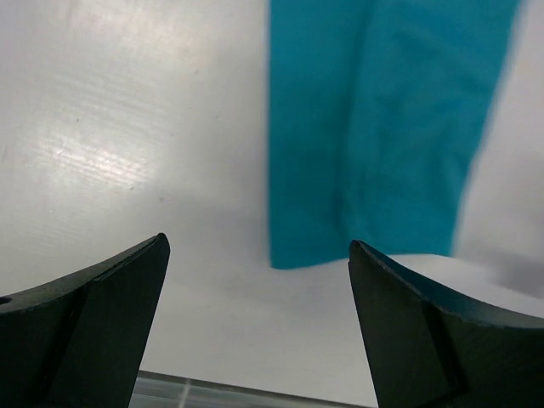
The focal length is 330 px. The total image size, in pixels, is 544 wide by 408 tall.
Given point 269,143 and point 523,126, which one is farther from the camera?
point 523,126

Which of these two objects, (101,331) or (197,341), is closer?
(101,331)

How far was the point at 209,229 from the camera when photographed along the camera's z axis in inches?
10.77

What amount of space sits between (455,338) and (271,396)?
0.327 meters

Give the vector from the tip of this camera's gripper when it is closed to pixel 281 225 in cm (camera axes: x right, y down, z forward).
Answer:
(1.5, -0.1, 13.4)

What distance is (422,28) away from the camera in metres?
0.253

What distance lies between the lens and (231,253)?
28.4cm

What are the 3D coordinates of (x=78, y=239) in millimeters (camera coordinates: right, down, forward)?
(-149, 26, 257)

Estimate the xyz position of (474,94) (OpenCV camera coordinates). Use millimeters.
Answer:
(171, -93, 275)

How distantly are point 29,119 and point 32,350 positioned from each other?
217mm

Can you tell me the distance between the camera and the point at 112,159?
24.3 cm

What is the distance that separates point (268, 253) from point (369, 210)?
97mm

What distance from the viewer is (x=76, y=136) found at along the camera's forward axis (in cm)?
23.4

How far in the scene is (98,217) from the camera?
254mm

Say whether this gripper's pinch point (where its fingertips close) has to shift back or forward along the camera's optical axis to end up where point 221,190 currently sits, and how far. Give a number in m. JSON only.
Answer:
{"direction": "forward", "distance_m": 0.116}

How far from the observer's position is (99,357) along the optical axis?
0.302ft

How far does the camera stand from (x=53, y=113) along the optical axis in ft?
0.745

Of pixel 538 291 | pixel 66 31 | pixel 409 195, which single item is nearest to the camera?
pixel 66 31

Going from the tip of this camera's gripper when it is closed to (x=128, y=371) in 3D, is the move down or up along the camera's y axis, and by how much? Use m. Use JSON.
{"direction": "down", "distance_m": 0.038}

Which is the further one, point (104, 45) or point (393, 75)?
point (393, 75)

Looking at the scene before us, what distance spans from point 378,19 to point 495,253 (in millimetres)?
256

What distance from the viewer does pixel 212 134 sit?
25.1cm

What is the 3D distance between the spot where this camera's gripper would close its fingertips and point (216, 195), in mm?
125

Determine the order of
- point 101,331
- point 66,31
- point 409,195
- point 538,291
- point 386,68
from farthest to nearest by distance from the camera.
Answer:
point 538,291, point 409,195, point 386,68, point 66,31, point 101,331

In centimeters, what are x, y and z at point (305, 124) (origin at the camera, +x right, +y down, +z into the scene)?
(2.7, -6.4, 26.0)

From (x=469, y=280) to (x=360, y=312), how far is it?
27.2 centimetres

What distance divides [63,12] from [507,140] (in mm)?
363
